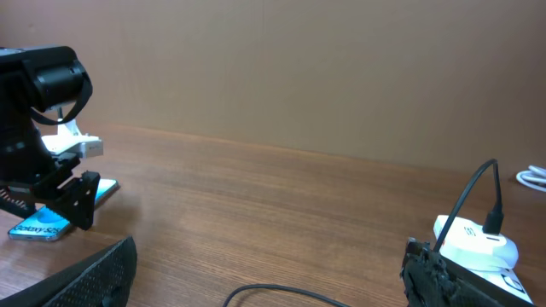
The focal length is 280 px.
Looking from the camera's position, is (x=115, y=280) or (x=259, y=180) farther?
(x=259, y=180)

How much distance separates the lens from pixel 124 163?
55.3 cm

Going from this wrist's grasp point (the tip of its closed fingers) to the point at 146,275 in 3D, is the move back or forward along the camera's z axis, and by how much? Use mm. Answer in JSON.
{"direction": "forward", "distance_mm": 216}

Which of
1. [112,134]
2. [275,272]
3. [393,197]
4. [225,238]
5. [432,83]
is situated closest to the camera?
[275,272]

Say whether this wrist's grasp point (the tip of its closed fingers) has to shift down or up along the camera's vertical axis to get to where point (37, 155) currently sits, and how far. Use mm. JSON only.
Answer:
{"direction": "up", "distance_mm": 32}

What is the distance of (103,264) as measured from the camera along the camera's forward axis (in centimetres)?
7.6

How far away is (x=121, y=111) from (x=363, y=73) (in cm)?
62.0

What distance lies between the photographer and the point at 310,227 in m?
0.394

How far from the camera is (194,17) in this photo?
23.01 inches

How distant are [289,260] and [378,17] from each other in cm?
44.0

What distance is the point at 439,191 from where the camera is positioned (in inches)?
19.35

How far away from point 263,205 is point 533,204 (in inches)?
18.01

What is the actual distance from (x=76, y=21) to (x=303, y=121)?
1.982 ft

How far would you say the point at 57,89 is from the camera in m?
0.301

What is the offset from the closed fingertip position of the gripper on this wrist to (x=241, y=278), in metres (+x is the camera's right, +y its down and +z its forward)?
(-0.032, 0.107, 0.216)

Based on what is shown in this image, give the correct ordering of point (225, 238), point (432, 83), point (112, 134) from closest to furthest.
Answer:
point (225, 238)
point (432, 83)
point (112, 134)

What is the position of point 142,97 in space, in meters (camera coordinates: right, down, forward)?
(-0.327, -0.141, 0.706)

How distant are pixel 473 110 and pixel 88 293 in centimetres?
62.4

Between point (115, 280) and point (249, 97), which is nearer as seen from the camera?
point (115, 280)

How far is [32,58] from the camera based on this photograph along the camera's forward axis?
286mm

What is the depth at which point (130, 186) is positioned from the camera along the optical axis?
18.69 inches

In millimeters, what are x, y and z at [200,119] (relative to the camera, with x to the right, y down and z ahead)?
(-171, -81, 684)

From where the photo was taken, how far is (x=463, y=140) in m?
0.538

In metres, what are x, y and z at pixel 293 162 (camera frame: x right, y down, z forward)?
(0.049, 0.020, 0.579)

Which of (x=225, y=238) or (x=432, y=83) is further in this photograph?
(x=432, y=83)

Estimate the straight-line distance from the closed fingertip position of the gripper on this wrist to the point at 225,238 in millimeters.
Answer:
291

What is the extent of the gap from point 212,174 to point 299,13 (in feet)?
1.145
